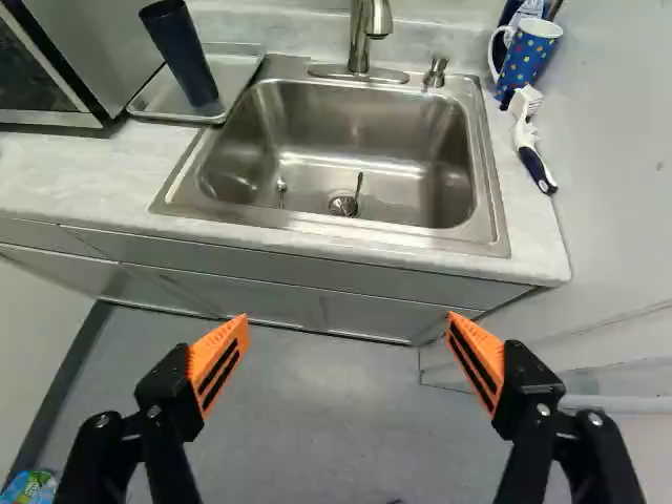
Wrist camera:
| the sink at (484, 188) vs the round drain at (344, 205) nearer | The sink. |
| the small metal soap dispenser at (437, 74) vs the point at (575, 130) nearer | The point at (575, 130). |
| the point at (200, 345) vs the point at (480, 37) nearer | The point at (200, 345). |
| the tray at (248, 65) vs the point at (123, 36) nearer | The point at (123, 36). |
